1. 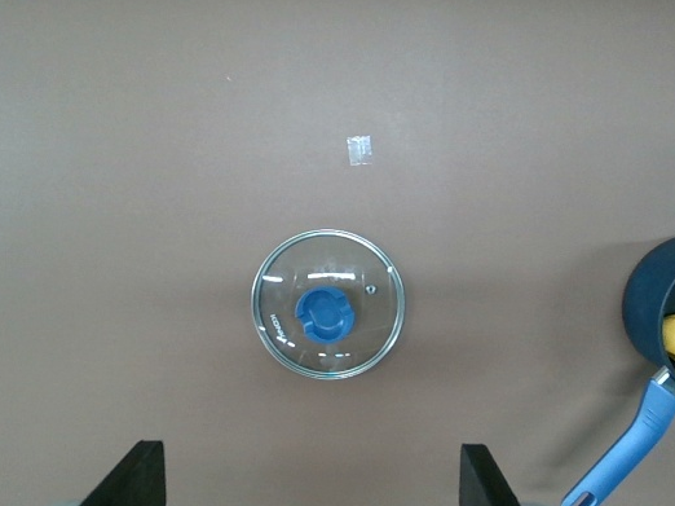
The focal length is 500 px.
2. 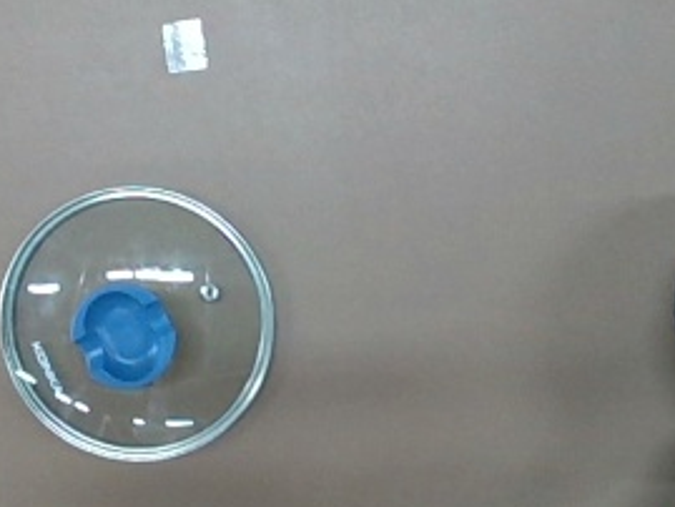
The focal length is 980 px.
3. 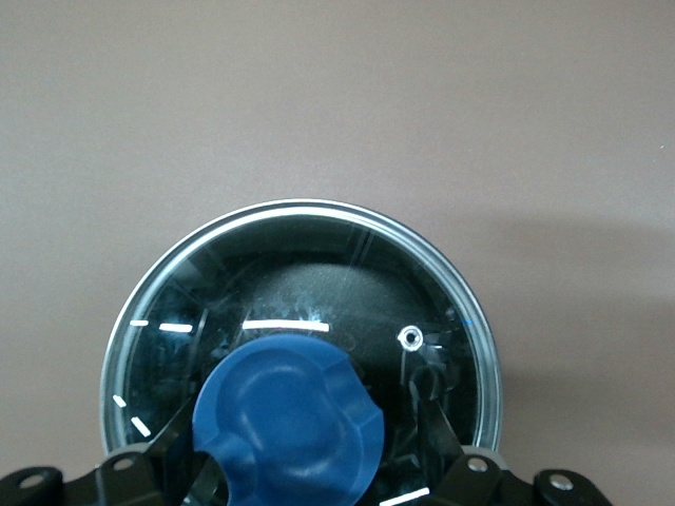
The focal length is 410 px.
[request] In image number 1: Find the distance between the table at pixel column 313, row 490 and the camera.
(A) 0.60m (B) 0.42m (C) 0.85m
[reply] A
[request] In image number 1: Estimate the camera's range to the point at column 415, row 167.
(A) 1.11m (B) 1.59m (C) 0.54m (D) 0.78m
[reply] C
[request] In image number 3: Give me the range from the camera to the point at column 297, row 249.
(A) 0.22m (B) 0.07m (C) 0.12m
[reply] A
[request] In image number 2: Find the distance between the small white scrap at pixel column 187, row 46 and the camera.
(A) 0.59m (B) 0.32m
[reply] A
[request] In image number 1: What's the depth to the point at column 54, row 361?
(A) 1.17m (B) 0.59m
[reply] B
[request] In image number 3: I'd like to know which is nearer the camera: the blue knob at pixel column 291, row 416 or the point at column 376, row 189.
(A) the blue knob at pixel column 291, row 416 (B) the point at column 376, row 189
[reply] A
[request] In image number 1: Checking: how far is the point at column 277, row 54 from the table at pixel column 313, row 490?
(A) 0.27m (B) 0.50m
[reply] B
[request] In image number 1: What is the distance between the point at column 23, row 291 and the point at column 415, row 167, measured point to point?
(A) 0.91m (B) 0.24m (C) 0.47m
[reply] C
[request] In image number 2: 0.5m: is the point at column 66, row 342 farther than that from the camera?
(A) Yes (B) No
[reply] A
